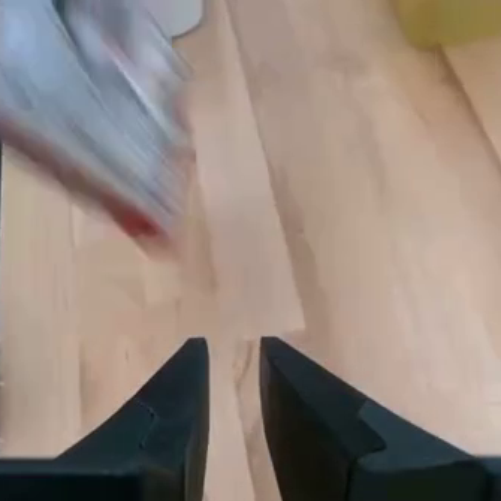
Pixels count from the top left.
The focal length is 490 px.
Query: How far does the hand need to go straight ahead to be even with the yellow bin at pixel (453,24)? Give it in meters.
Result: About 0.259 m.
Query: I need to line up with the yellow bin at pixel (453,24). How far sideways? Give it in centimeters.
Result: Probably 16.1 cm right.
